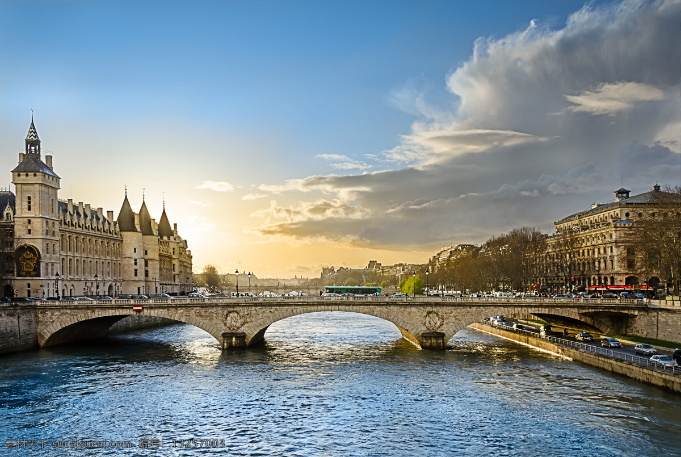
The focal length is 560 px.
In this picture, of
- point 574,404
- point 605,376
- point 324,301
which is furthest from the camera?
point 324,301

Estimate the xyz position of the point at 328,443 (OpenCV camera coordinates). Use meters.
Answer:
(-0.67, 11.80, 30.56)

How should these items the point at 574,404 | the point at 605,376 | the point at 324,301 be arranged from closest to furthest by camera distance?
the point at 574,404
the point at 605,376
the point at 324,301

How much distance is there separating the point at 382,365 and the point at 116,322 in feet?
144

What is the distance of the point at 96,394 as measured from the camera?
4088 centimetres

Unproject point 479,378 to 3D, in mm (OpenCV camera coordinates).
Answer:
(11181, 12073, 44906)

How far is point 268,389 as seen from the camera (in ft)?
138

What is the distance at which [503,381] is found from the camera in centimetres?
4388

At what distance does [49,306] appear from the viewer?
6234cm

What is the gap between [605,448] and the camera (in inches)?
1145

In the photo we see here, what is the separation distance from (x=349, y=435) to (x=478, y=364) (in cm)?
2273

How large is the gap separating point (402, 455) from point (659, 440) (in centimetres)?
1359

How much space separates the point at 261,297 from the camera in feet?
203

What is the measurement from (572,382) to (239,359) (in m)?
30.2

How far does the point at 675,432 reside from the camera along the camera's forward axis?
3022cm

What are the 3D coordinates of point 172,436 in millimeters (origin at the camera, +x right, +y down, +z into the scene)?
(-9568, 11883, 31797)

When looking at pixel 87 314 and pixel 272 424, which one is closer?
pixel 272 424

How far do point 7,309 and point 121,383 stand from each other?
22.2m

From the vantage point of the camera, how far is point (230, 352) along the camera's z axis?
58.7 metres

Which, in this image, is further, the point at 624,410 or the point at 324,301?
the point at 324,301

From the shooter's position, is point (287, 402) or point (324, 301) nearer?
point (287, 402)

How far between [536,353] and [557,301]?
19.9 ft

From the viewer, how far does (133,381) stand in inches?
1791
